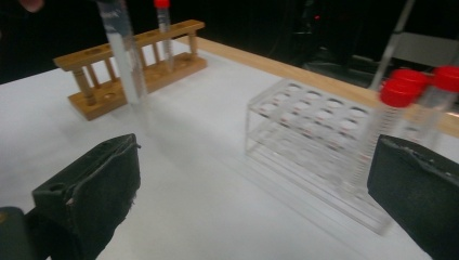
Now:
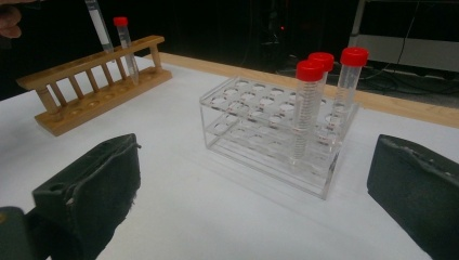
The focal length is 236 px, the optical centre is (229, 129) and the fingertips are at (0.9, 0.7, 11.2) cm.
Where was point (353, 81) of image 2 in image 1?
[439, 105]
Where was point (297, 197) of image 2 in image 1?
[347, 226]
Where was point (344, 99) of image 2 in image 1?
[420, 123]
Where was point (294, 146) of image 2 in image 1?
[354, 172]
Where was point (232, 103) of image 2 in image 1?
[284, 112]
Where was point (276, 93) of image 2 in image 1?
[334, 105]
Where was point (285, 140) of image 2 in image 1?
[340, 159]
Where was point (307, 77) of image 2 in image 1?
[394, 101]
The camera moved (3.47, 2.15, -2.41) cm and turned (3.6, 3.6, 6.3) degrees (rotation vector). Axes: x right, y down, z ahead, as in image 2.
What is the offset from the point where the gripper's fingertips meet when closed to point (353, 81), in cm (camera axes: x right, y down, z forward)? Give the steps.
Same point in image 1: (439, 105)
Lens distortion: small
Without the rotation = (439, 105) rotated by (-3.6, -3.6, -6.3) degrees = (410, 100)
Disparity in x = 410 - 353 = 57 px
Pixels from centre = 410 - 229 = 181 px
Depth = (focal length * move right - pixels from centre * move ahead) / disparity = (236 * 3.47 - 181 * (-2.41)) / 57 = (818.92 - (-436.21)) / 57 = 1255.13 / 57 = 22.0 cm
Right of the camera ≈ 11.7 cm
Down from the camera ≈ -4.6 cm
From the fingertips = (right, down, depth) - fingertips = (11.7, -4.6, 22.0) - (0.9, 0.7, 11.2) = (10.8, -5.3, 10.8) cm
Between the fingers? no
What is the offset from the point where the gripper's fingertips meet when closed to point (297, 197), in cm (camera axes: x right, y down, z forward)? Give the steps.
Same point in image 1: (347, 226)
Lens distortion: small
Without the rotation = (347, 226) rotated by (-3.6, -3.6, -6.3) degrees = (342, 228)
Disparity in x = 342 - 297 = 45 px
Pixels from centre = 342 - 229 = 113 px
Depth = (focal length * move right - pixels from centre * move ahead) / disparity = (236 * 3.47 - 113 * (-2.41)) / 45 = (818.92 - (-272.33)) / 45 = 1091.25 / 45 = 24.2 cm
Right of the camera = (x - centre x) * depth / focal length = (297 - 229) * 24.2 / 236 = 7.0 cm
Down from the camera = (y - centre y) * depth / focal length = (197 - 129) * 24.2 / 236 = 7.0 cm
From the fingertips = (right, down, depth) - fingertips = (7.0, 7.0, 24.2) - (0.9, 0.7, 11.2) = (6.1, 6.3, 13.0) cm
Between the fingers? no
